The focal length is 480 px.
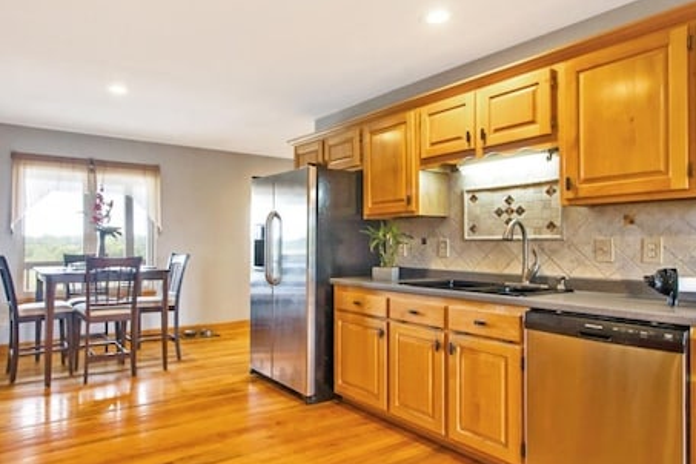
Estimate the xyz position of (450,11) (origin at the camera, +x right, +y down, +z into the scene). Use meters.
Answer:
(0.52, -1.15, 2.61)

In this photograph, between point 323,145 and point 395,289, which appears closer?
point 395,289

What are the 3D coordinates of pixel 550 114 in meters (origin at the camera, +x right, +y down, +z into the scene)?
(1.03, -0.61, 2.64)

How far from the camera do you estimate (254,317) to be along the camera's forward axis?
13.5ft

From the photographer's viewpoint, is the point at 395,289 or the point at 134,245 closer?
the point at 395,289

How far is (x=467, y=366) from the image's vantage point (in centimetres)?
261

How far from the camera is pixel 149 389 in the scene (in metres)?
3.61

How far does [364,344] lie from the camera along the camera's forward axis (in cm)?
327

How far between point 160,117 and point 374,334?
2.97 metres

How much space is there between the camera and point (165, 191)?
5.60 metres

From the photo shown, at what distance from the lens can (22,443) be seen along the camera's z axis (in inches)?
100

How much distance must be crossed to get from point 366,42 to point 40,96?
2776mm

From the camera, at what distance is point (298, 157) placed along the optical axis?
457 centimetres

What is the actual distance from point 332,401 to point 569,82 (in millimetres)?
2524

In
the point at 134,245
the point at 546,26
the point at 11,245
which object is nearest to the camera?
the point at 546,26

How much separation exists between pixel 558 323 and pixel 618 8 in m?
1.66

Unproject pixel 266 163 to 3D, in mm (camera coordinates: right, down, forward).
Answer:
(-1147, -946, 6609)

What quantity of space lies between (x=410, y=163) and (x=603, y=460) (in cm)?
198

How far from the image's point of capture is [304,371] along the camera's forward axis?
3482 mm

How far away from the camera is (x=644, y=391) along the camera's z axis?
1994mm

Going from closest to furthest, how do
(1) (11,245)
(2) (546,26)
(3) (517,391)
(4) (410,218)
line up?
1. (3) (517,391)
2. (2) (546,26)
3. (4) (410,218)
4. (1) (11,245)

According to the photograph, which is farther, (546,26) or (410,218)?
(410,218)

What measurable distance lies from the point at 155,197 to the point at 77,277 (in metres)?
1.88
